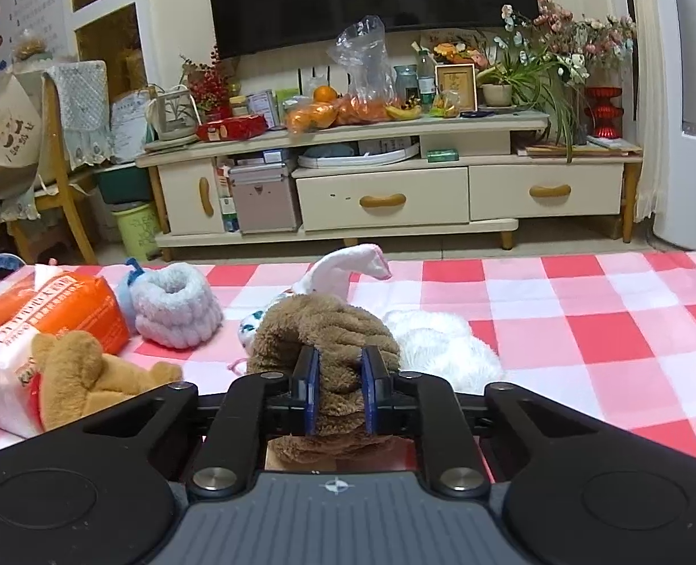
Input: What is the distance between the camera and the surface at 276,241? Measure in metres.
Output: 1.355 metres.
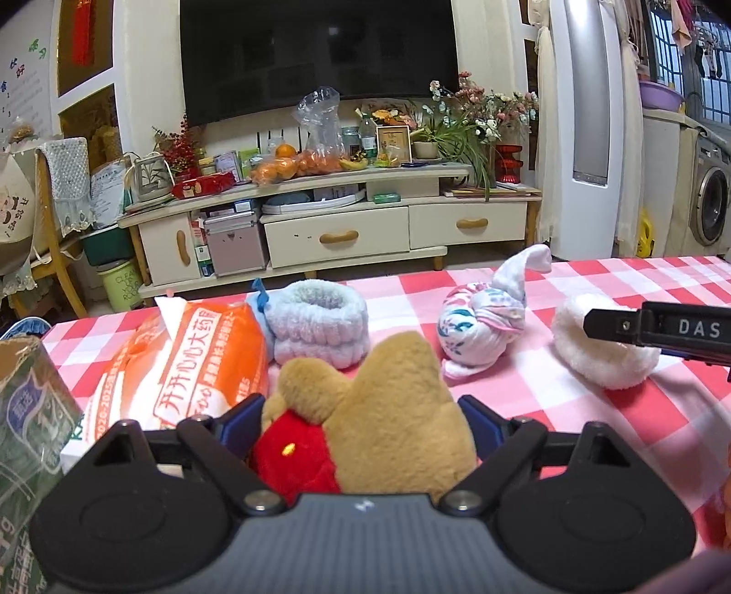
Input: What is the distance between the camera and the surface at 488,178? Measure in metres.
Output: 1.133 metres.
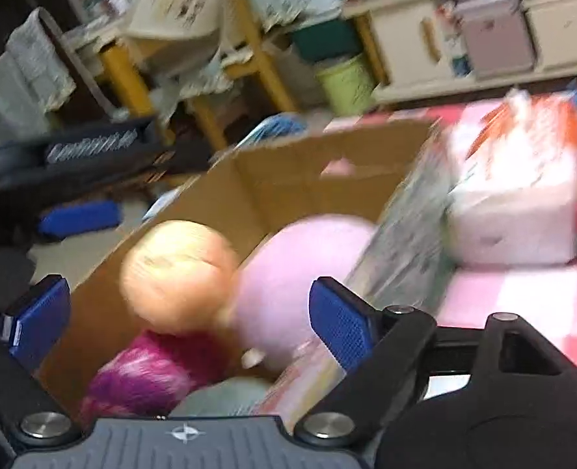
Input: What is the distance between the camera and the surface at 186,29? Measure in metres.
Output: 1.538 metres.
